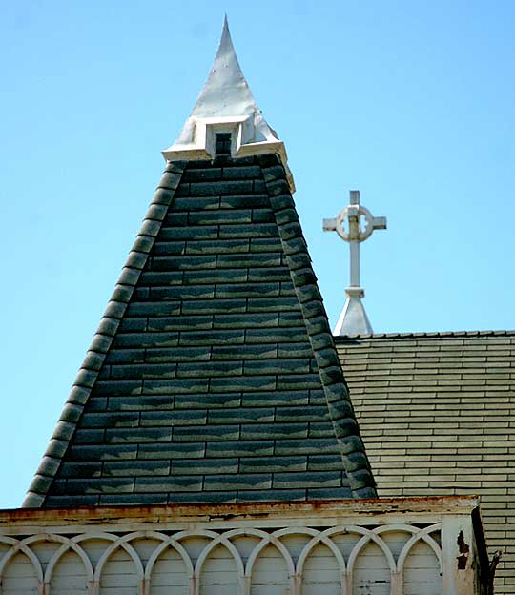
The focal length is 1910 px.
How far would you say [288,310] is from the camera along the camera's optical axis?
16.6 metres

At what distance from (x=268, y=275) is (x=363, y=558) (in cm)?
339

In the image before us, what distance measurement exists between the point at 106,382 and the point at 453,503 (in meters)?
3.64

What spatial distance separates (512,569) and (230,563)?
221 inches

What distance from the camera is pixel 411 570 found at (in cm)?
1426

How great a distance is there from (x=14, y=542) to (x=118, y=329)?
2.62 meters

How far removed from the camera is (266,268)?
16.9 m

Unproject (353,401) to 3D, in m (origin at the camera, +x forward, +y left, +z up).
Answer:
(22.52, -1.13, -1.23)

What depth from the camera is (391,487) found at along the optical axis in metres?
20.8

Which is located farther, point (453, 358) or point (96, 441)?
point (453, 358)

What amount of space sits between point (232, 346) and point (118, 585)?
8.98 feet

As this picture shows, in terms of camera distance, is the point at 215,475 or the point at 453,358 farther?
the point at 453,358

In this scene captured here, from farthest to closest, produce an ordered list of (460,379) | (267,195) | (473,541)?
(460,379)
(267,195)
(473,541)

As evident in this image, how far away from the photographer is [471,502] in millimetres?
14203

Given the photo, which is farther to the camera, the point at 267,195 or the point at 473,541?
the point at 267,195

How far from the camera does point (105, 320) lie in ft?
55.1

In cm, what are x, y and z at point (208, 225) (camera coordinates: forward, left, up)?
(1733, 44, 65)

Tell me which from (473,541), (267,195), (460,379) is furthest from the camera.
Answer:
(460,379)

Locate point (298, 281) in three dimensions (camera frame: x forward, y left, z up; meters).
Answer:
(16.75, -0.35, 0.14)

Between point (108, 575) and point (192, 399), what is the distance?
2101 millimetres

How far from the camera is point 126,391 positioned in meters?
16.3

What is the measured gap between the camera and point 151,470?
15828 millimetres

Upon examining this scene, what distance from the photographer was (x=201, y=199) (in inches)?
690
